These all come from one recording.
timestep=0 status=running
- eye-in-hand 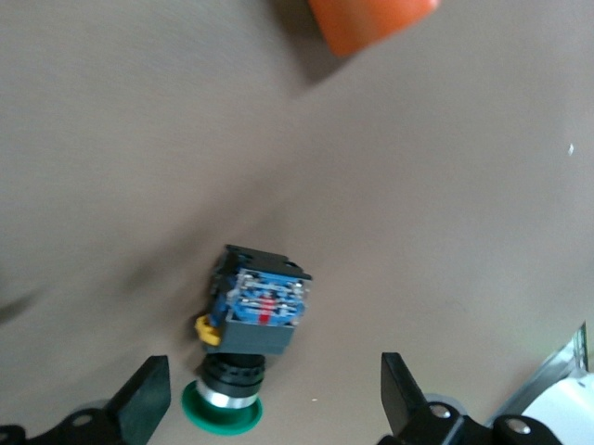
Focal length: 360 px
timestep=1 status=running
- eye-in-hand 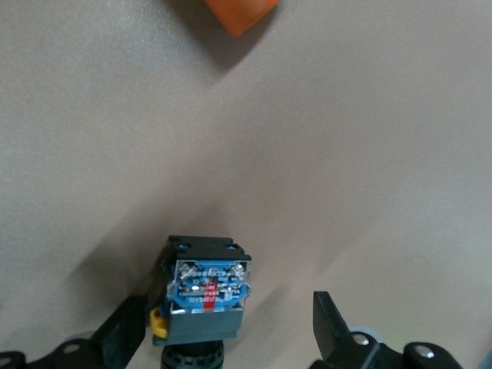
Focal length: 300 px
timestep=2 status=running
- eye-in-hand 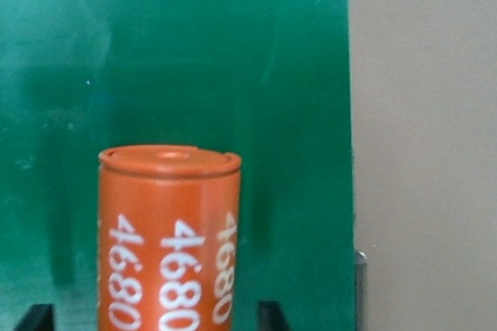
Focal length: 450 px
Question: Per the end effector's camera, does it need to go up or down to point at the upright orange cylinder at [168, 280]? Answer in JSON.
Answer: {"value": "up"}

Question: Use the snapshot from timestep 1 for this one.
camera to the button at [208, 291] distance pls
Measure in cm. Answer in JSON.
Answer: {"value_cm": 13}

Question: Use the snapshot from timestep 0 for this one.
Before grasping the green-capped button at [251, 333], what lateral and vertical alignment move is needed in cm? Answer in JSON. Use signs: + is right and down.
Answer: {"right_cm": -1, "down_cm": -2}

